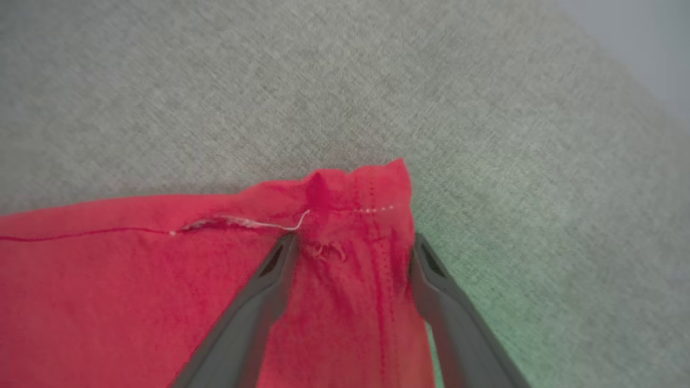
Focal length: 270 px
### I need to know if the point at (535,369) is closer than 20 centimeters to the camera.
Yes.

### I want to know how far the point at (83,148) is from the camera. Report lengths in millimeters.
It's about 105 millimeters away.

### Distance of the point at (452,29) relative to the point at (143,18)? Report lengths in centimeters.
I'd say 13 centimeters.

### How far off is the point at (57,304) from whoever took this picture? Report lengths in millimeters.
93 millimeters.

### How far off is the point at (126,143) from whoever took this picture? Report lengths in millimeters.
The camera is 105 millimeters from the point at (126,143).

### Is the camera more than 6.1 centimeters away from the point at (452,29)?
Yes.

